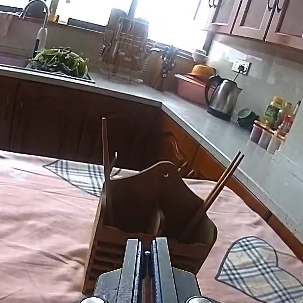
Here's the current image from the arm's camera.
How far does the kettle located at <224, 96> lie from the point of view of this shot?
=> approx. 167.4 centimetres
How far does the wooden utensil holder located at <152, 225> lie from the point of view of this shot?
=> approx. 37.2 centimetres
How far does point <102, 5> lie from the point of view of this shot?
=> approx. 195.1 centimetres
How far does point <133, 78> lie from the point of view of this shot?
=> approx. 186.0 centimetres
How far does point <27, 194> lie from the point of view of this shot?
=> approx. 53.3 centimetres
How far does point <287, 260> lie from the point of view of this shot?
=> approx. 57.9 centimetres
